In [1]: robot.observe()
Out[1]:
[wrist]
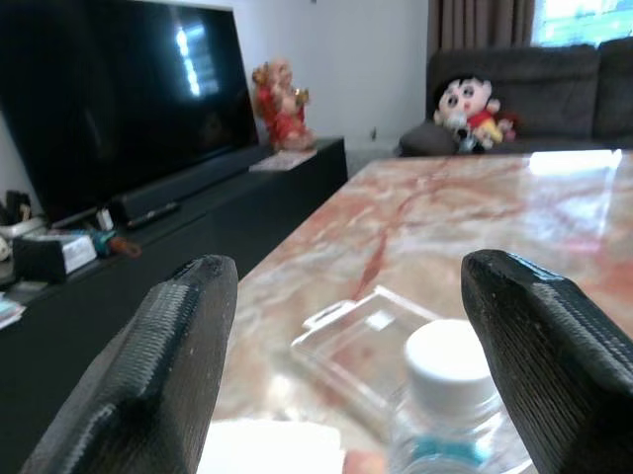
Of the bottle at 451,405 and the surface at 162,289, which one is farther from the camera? the bottle at 451,405
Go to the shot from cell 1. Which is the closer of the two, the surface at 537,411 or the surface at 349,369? the surface at 537,411
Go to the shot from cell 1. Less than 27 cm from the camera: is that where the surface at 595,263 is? no
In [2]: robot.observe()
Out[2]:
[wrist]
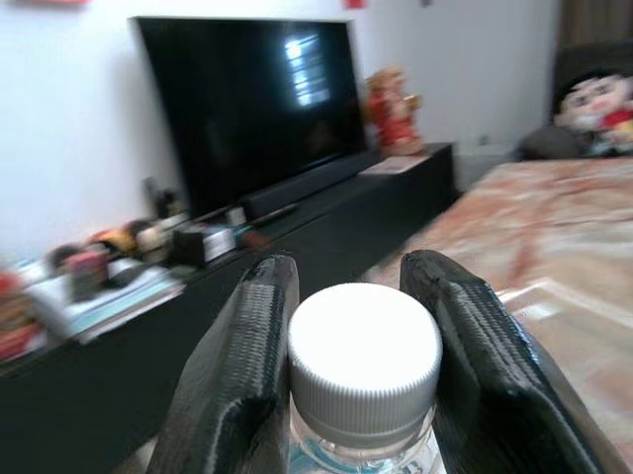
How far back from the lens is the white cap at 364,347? approx. 7.0 cm
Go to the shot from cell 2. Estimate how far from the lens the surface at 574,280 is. approx. 39.6 cm
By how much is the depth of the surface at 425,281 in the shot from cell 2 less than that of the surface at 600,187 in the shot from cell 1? 48.9 cm
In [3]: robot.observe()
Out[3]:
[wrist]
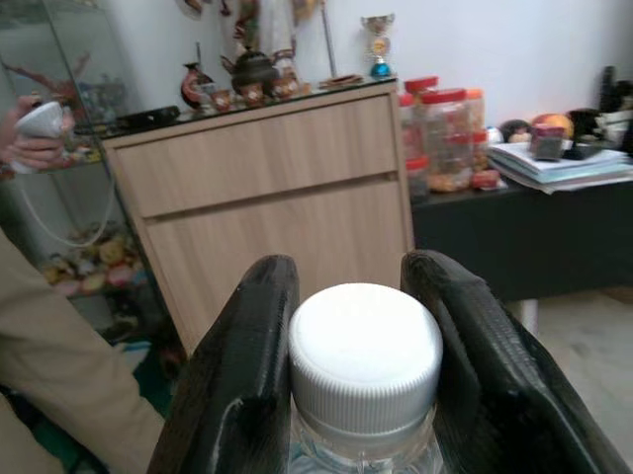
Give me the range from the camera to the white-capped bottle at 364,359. approx. 6.8 cm
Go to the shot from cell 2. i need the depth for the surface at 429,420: approx. 7.2 cm
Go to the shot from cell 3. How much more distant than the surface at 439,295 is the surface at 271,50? approx. 92.8 cm
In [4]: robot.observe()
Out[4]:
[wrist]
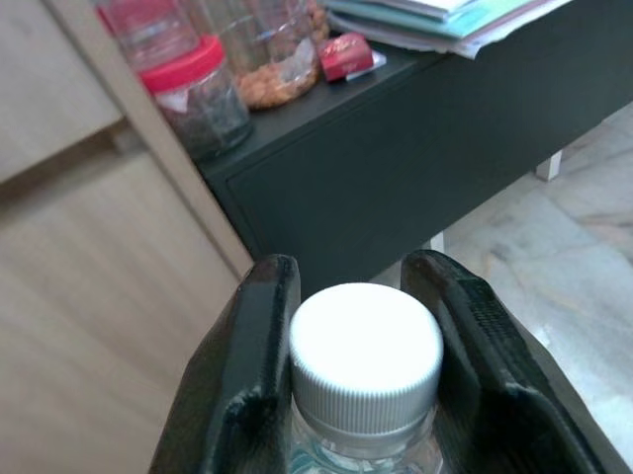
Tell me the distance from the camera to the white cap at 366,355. approx. 6.7 cm
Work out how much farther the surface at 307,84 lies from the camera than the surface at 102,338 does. approx. 23.8 cm
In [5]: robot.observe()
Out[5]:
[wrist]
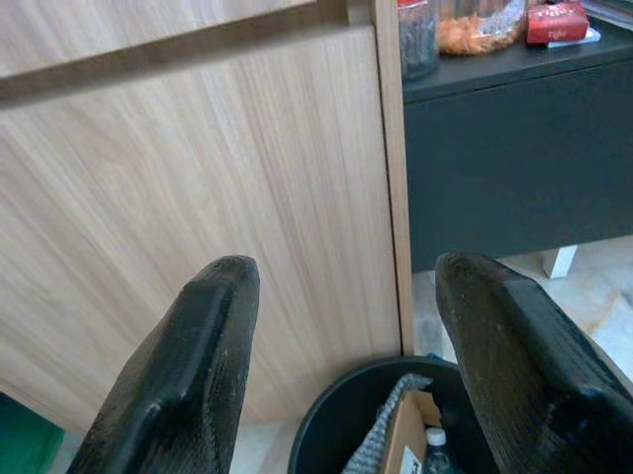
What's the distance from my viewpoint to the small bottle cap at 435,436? approx. 55.1 cm
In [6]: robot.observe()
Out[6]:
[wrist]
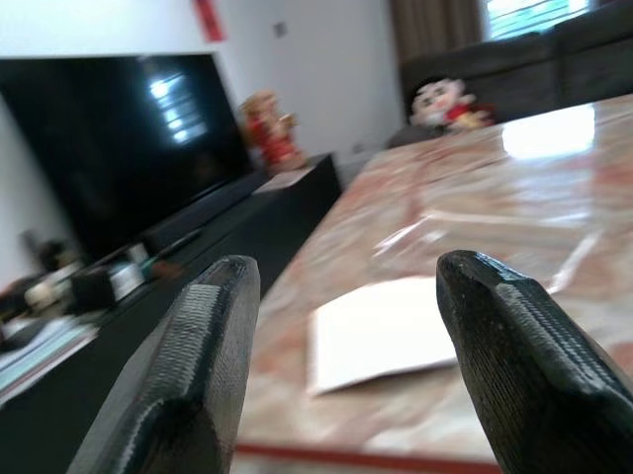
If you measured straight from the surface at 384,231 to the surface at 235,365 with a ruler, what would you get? approx. 45.8 cm
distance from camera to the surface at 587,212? approx. 40.4 cm
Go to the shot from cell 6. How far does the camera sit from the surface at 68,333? approx. 81.8 cm
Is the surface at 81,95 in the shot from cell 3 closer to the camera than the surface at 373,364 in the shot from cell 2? no
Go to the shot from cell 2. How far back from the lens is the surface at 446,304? approx. 7.1 cm
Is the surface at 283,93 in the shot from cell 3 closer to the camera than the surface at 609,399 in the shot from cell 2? no
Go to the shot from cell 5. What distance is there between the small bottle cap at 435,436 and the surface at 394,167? approx. 40.3 cm
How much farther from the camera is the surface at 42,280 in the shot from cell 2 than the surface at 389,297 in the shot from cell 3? 89.3 cm
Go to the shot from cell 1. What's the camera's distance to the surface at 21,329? approx. 79.6 cm
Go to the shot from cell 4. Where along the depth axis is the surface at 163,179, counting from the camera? approx. 25.0 cm
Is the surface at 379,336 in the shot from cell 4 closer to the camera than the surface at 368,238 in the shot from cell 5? yes
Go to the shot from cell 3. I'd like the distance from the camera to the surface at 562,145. approx. 98.9 cm
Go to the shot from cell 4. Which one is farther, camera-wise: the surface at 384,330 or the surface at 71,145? the surface at 71,145
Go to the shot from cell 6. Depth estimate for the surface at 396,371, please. approx. 26.7 cm
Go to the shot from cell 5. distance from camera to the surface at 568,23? approx. 50.3 cm
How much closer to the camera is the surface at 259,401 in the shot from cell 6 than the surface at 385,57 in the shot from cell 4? 23.0 cm
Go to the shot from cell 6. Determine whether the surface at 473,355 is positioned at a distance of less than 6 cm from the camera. no
